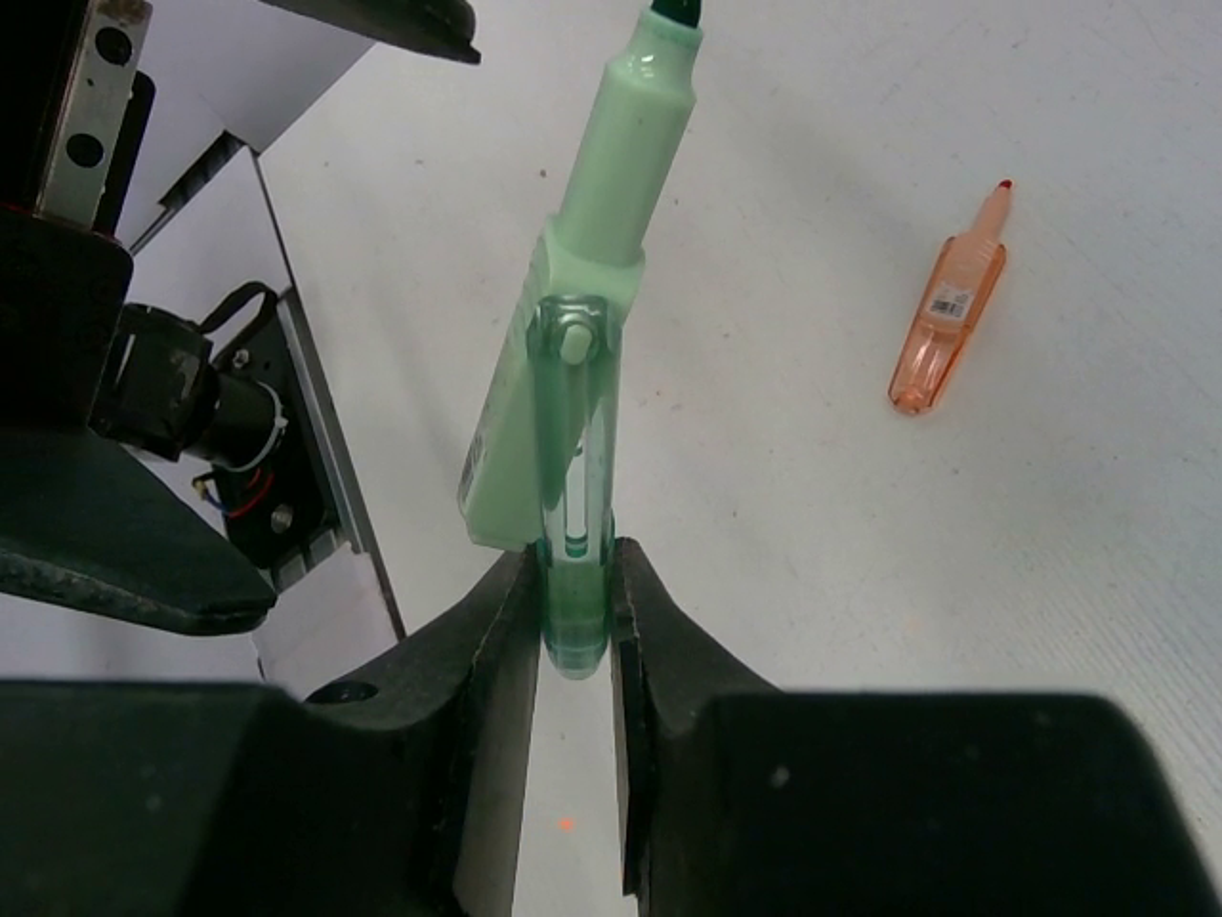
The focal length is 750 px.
A string stretched from the pastel green marker at (587, 253) to the orange pen at (969, 266) would measure 0.30 m.
The orange pen at (969, 266) has a depth from the camera of 0.33 m.
Measured end to end, the orange pen at (969, 266) is approximately 0.12 m.
The estimated depth of the pastel green marker at (587, 253) from the camera is 0.09 m.
